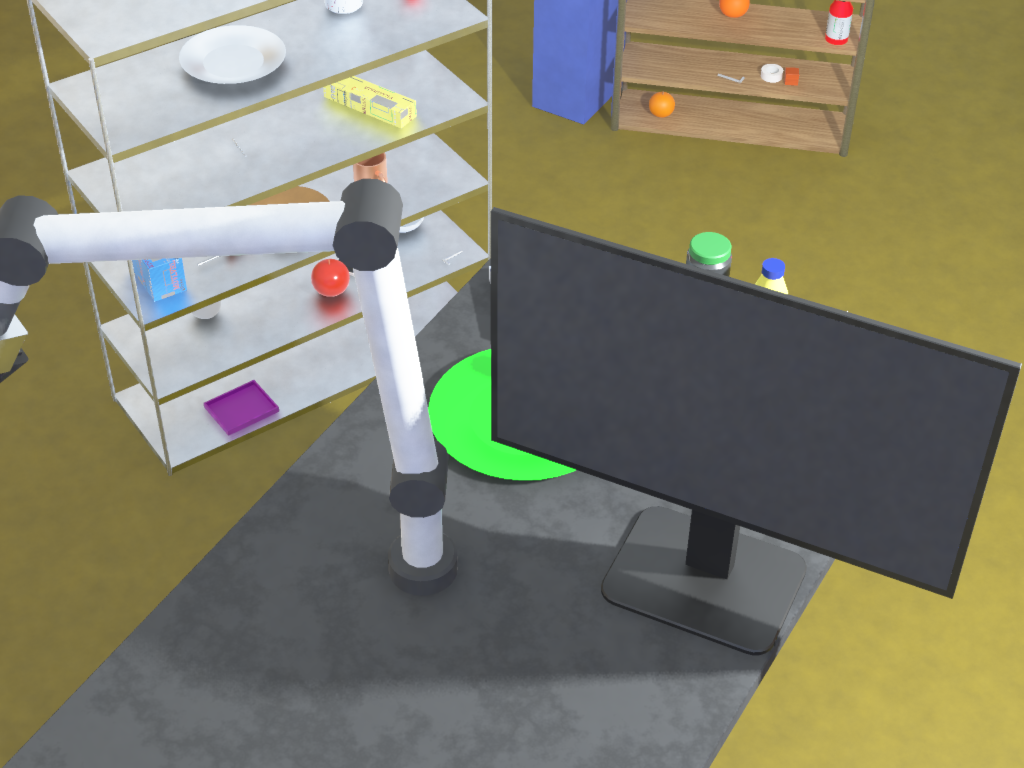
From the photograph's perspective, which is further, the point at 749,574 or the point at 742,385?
the point at 749,574

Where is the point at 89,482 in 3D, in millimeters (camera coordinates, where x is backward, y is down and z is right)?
(-3327, 193, -827)

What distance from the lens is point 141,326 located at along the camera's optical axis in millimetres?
3069

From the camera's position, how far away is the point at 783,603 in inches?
80.62

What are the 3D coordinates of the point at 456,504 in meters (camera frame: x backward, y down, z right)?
(-2.173, 0.154, -0.071)

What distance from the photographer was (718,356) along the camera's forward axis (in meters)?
1.830

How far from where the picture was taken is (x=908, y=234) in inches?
153.87

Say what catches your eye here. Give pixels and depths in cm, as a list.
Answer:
- monitor (738, 426): 188.5 cm

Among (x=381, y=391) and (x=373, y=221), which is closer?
(x=373, y=221)

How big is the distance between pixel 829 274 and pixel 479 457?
1.788 metres

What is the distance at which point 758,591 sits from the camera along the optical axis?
2.061 metres

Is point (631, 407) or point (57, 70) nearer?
point (631, 407)

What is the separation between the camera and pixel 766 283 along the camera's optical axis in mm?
2291

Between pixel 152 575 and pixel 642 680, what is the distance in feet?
4.720

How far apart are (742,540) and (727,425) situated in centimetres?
27.7

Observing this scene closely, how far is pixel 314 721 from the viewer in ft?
6.337

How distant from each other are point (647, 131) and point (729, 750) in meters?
1.800

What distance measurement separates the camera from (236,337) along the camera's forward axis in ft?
10.931
